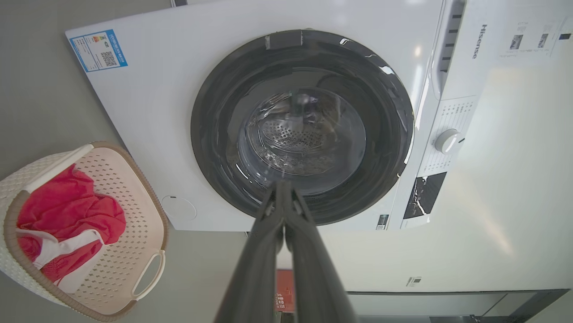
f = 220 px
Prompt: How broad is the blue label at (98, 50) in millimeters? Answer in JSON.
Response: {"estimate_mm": 72}

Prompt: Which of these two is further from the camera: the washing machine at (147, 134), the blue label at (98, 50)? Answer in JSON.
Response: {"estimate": "washing machine"}

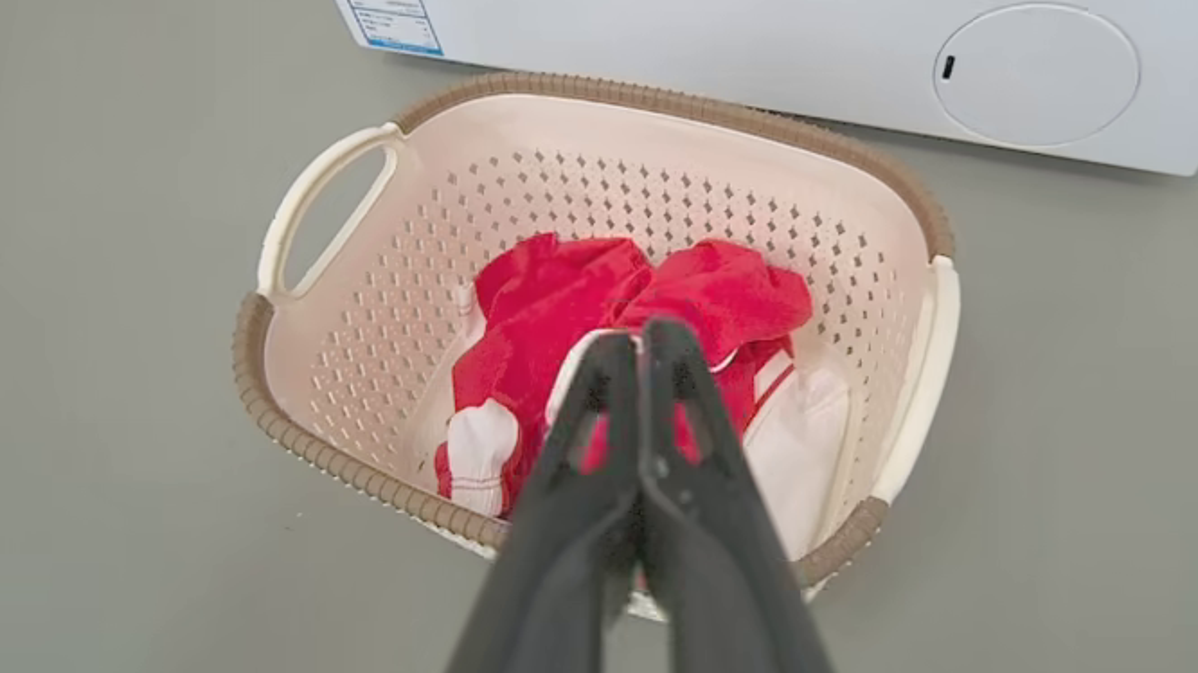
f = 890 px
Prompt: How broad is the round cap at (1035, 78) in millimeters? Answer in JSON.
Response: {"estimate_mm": 113}

